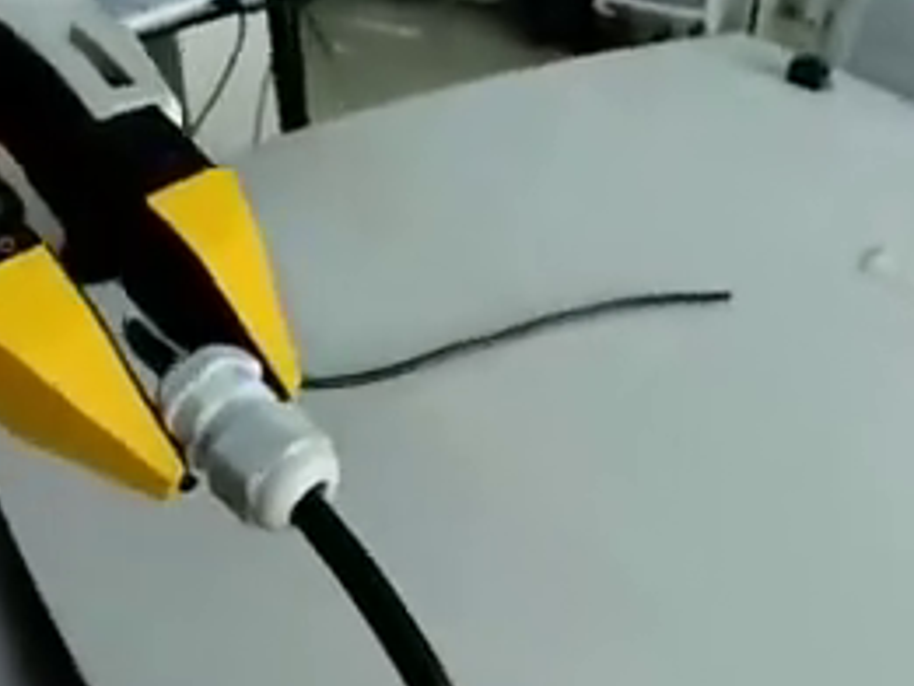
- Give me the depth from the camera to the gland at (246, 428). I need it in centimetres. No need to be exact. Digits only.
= 11
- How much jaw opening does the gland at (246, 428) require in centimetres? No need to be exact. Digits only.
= 2
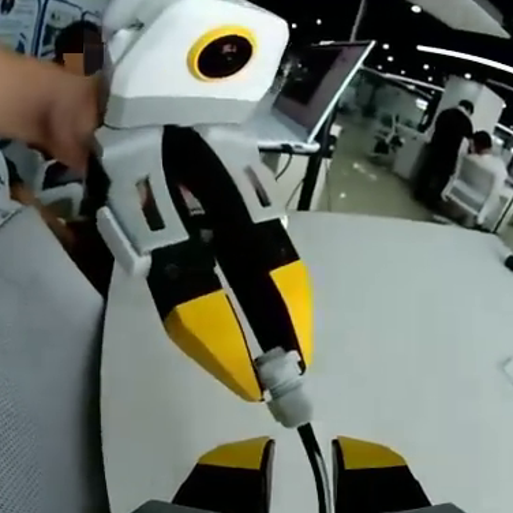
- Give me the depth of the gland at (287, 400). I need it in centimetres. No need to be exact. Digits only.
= 11
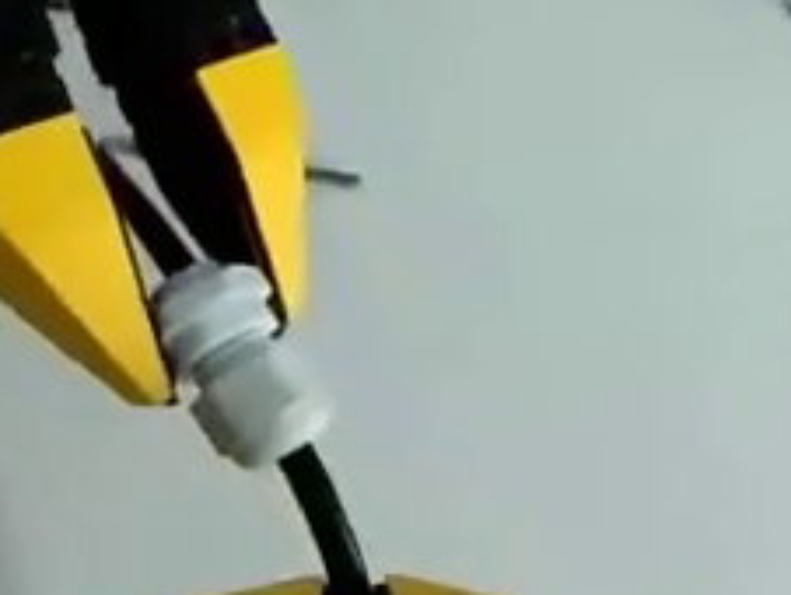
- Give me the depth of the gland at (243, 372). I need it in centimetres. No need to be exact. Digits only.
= 11
